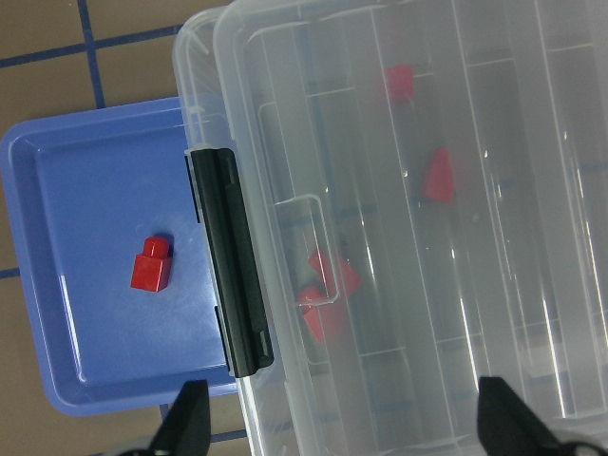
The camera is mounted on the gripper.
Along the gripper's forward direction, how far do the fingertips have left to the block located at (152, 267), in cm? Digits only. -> 32.2
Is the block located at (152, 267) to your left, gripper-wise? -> Yes
